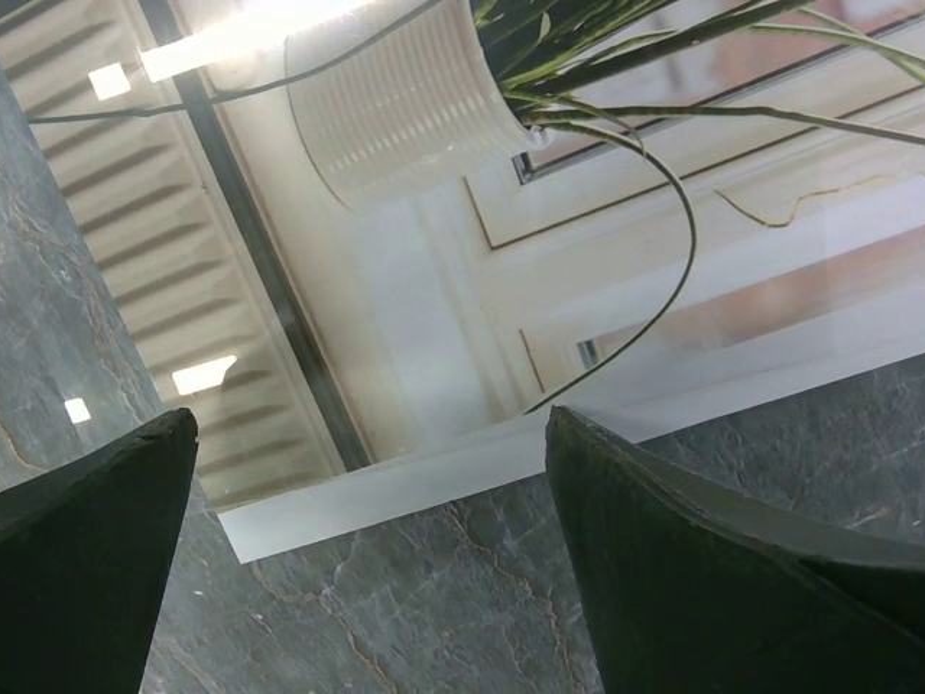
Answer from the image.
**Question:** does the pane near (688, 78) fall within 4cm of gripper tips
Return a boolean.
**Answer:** False

